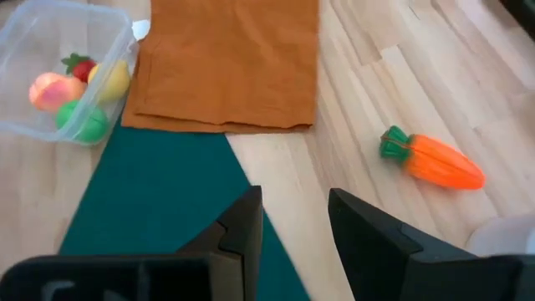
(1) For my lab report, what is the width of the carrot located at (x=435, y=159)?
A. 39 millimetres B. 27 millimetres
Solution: A.
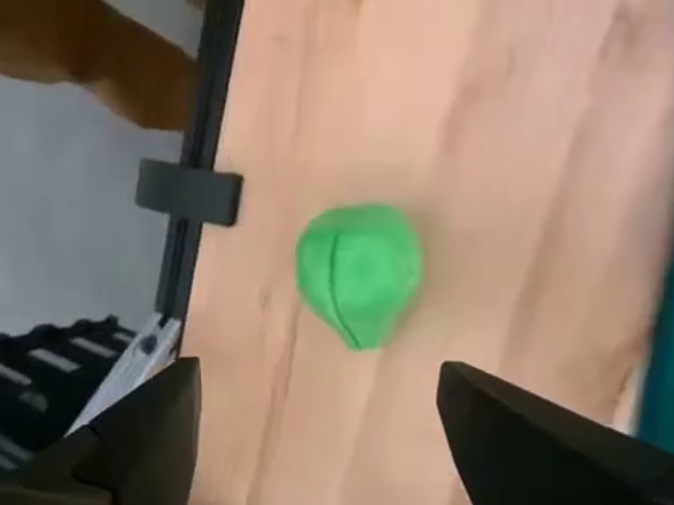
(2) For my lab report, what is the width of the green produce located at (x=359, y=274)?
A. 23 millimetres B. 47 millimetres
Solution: B.
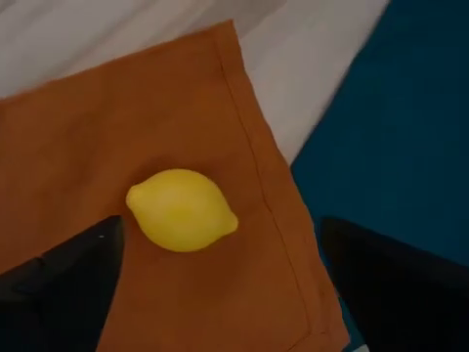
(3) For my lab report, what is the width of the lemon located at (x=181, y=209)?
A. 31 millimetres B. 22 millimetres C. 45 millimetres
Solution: C.
